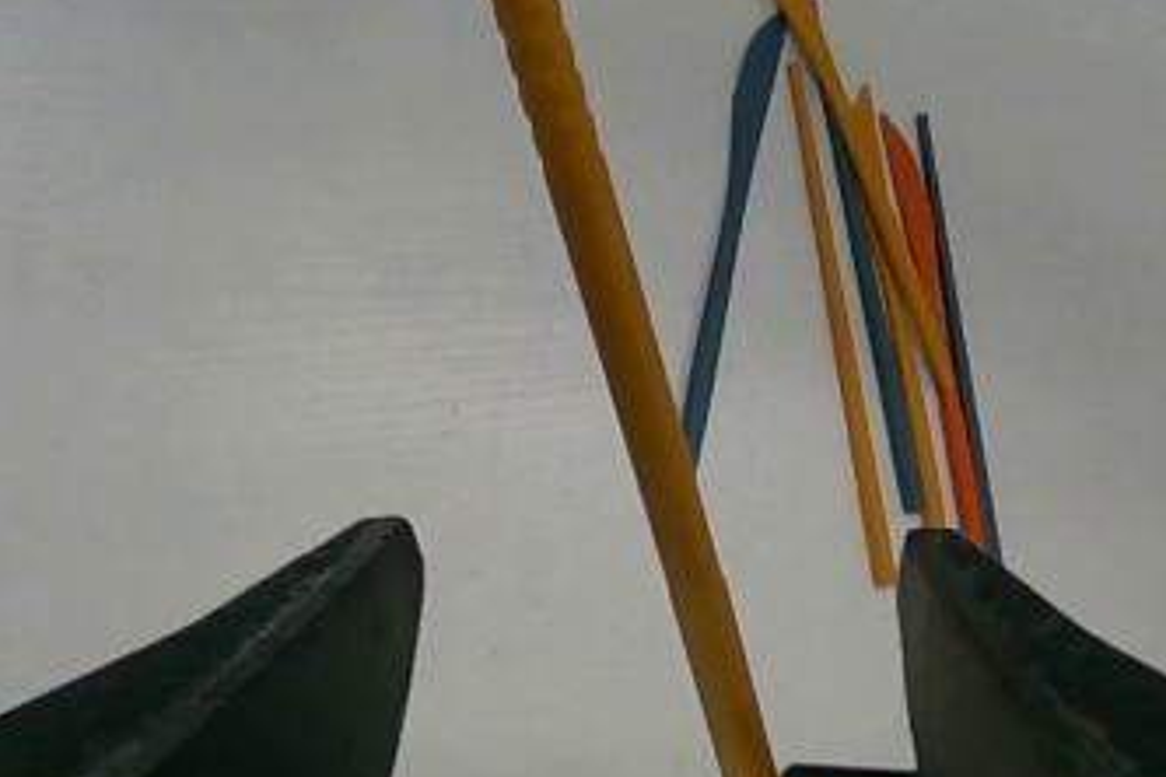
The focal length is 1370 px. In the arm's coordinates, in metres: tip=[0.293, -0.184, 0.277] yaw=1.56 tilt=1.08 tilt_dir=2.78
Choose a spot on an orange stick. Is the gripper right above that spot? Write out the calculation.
Orange stick: at (803, 113)
Where the gripper would land: (168, 528)
Error right in the picture ≈ 0.202 m
Error up in the picture ≈ 0.143 m
Picture right, in the arm's axes = (cos(yaw), sin(yaw)) = (cos(1.56), sin(1.56)) = (0.011, 1.000)
Picture up, in the arm's axes = (-sin(yaw), cos(yaw)) = (-1.000, 0.011)
Move = error right × picture right + error up × picture up = 0.202 × (0.011, 1.000) + 0.143 × (-1.000, 0.011) = (-0.141, 0.204) m
New position = tip + move = (0.293, -0.184) + (-0.141, 0.204) = (0.152, 0.020) m
Length of the move = √((-0.141)² + 0.204²) = 0.248 m
Lined up (within 0.02 m)? 0.248 ≥ 0.02, so no
